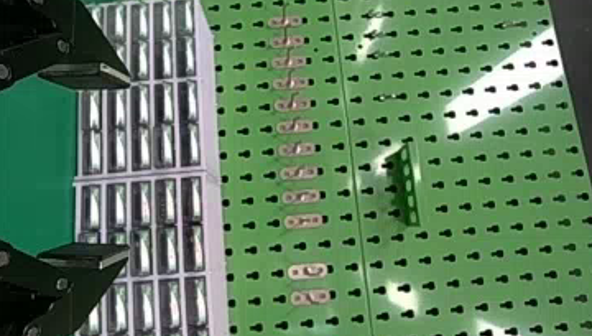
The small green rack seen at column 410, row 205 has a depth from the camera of 69.7 centimetres.
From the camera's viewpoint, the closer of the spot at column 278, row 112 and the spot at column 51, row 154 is the spot at column 51, row 154.
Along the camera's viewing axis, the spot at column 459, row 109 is 77.7 centimetres out.
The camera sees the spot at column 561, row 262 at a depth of 72.4 centimetres.
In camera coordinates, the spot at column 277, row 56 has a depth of 78.4 centimetres.
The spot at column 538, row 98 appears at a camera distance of 78.6 centimetres.
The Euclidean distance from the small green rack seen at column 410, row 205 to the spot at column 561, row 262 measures 33.1 centimetres.
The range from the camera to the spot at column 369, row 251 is 72.0 centimetres.
